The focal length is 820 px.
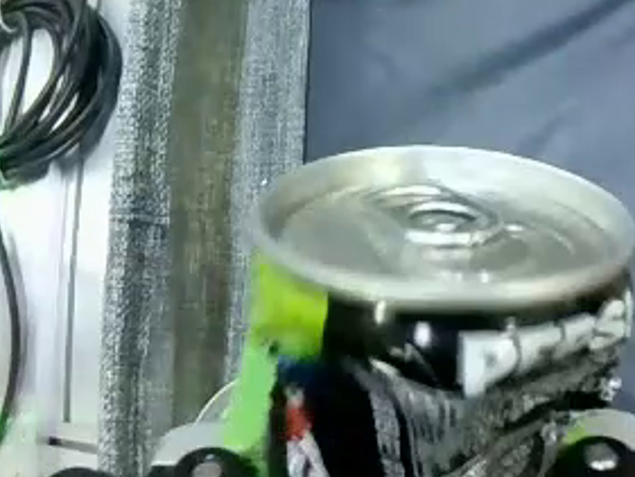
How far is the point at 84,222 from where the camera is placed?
0.519 m

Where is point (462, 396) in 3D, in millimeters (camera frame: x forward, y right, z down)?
(99, 18, 20)

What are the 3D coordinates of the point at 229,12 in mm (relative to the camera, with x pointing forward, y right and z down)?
(315, -36, -89)

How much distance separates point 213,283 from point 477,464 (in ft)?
0.687

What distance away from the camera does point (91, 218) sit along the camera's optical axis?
51.9 centimetres

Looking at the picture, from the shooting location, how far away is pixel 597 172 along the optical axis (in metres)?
0.278

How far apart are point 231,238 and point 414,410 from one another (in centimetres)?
22.3

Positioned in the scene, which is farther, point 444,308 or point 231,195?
point 231,195

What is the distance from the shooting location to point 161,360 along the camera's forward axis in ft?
0.854

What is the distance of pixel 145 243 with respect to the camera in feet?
0.842

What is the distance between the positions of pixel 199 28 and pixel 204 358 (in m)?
0.121

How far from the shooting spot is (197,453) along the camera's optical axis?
0.106 meters

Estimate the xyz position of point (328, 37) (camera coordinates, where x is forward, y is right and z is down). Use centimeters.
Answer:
(31.9, 0.4, -8.0)

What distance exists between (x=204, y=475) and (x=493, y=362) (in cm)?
3.9

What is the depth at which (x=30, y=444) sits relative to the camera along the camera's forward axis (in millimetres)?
510

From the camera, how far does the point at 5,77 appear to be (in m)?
0.536

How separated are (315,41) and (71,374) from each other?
297 mm

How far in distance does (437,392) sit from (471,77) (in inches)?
8.58

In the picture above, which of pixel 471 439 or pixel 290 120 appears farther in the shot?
pixel 290 120

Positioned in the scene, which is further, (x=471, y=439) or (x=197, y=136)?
(x=197, y=136)

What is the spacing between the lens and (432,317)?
0.097 m
